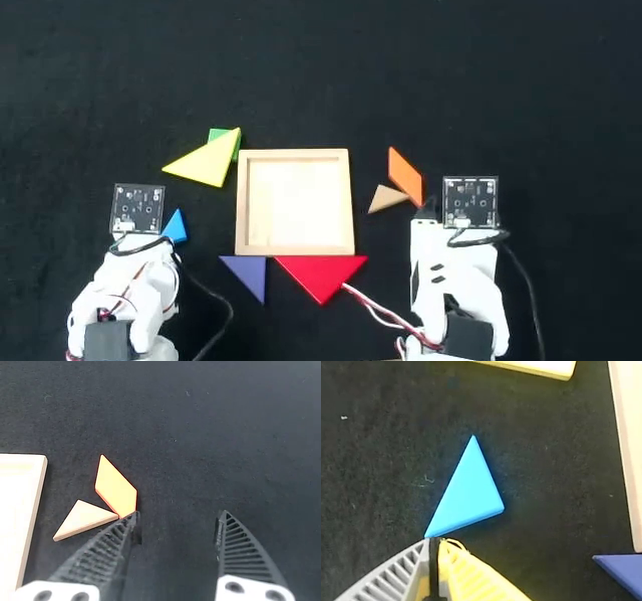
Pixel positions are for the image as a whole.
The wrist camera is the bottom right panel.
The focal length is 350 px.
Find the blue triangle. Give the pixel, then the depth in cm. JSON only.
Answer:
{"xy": [467, 495], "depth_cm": 14.0}

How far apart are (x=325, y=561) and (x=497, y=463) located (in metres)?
0.083

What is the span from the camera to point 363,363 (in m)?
0.161

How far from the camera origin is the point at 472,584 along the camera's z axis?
0.344 ft

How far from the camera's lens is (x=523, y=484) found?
0.487ft

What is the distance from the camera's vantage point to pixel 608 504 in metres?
0.147

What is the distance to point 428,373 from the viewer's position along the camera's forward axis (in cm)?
16.0

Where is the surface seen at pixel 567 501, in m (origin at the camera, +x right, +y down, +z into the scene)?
(0.035, 0.009, 0.147)

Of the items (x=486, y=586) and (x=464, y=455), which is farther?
(x=464, y=455)

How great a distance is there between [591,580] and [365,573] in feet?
0.294

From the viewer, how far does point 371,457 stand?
151 millimetres

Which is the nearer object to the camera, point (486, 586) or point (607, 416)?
point (486, 586)

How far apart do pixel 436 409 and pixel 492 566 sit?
0.236ft

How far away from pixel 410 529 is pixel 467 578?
0.147 feet

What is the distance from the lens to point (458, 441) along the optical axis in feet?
0.501

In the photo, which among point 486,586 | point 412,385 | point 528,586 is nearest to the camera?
point 486,586

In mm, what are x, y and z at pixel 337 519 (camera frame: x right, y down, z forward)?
(-61, 16, 144)

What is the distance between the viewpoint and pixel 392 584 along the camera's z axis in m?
0.102
